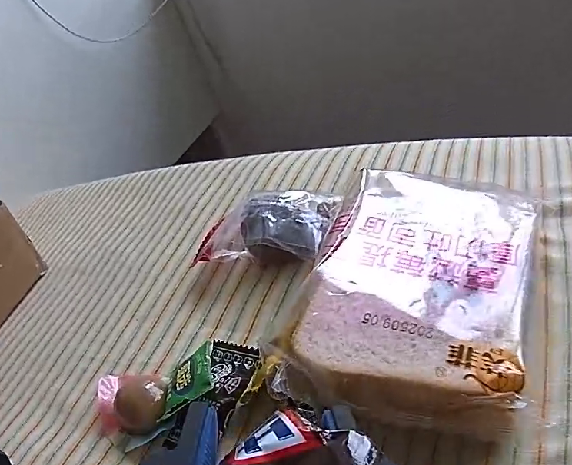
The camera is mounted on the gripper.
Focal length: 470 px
Prompt: So how far away from us is the dark bun seen at <281, 228> in this picture? Roughly is fine. Don't use digits.
Response: Twenty-three centimetres.

Prompt: Please report the distance between the lens and the surface at <314, 43>. Roughly is fine. Don't use digits.
Response: Sixty-eight centimetres.

Prompt: Pick the nearer of the surface at <473, 200> and the surface at <276, 66>.
Response: The surface at <473, 200>.

Prompt: What distance is the surface at <372, 150> from the camera at? Roughly is fine. Don't use digits.
Response: Thirty centimetres.

Prompt: I need the actual distance from the surface at <86, 263> to the dark bun seen at <281, 228>, not the on-screen one. Roughly is fine. Don't use digits.
Response: Sixteen centimetres.

